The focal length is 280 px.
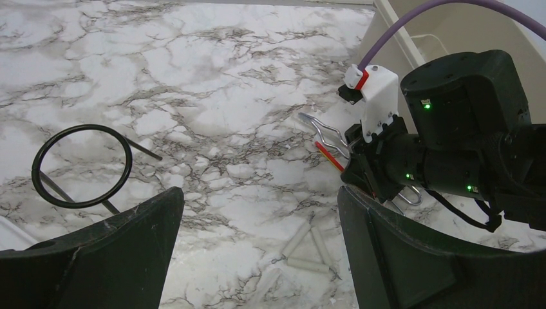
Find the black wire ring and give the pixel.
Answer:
(82, 165)

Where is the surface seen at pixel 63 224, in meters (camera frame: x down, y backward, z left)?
(0.082, -0.340, 0.262)

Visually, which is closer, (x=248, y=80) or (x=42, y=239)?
(x=42, y=239)

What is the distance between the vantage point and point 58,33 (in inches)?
17.35

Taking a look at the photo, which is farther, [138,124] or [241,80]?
[241,80]

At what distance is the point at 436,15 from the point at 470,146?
38.3 cm

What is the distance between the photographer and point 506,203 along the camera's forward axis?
8.11 inches

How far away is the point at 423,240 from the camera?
7.8 cm

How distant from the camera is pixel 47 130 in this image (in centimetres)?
37.9

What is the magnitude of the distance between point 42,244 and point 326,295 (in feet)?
1.14

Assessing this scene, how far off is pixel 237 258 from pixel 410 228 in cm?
30.4

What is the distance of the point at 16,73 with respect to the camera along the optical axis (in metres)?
0.40

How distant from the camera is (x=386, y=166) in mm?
303

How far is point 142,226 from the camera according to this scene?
9.9 cm

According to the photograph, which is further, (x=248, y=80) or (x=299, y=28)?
(x=299, y=28)

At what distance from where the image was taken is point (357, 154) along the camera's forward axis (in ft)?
1.00

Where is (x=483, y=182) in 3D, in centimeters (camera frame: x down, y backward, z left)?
(2.0, -22.0, -16.6)

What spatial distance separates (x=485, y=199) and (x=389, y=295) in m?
0.19
